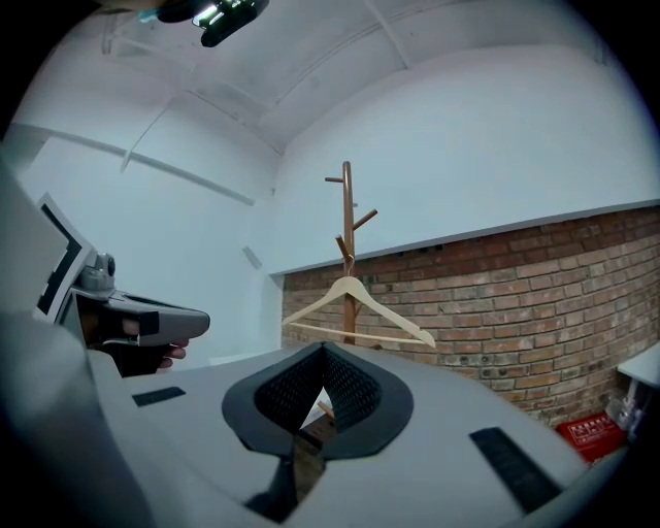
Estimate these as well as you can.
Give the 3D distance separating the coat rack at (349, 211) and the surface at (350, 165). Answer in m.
0.223 m.
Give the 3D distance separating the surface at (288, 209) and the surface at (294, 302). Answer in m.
0.784 m.
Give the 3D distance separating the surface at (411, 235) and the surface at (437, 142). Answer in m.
0.525 m.
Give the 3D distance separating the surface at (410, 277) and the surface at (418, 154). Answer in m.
0.636 m.
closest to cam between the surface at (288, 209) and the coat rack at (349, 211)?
The coat rack at (349, 211).
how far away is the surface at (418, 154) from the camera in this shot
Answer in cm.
63.6 cm.
